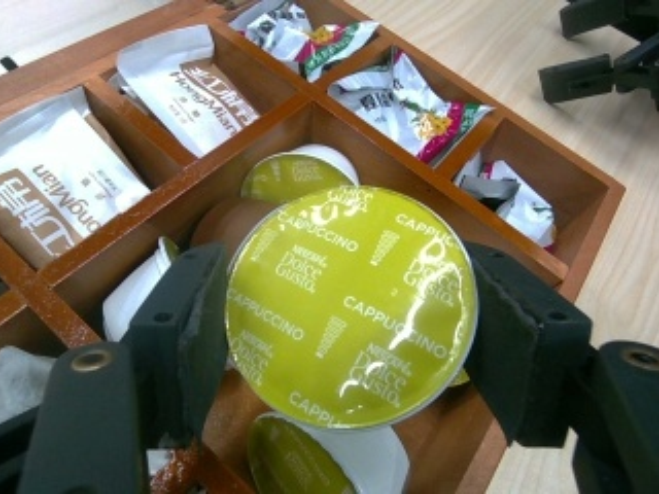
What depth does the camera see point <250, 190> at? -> 17.8 cm.
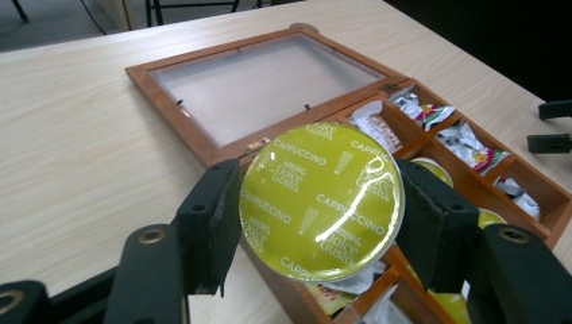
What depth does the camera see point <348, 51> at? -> 38.7 cm.
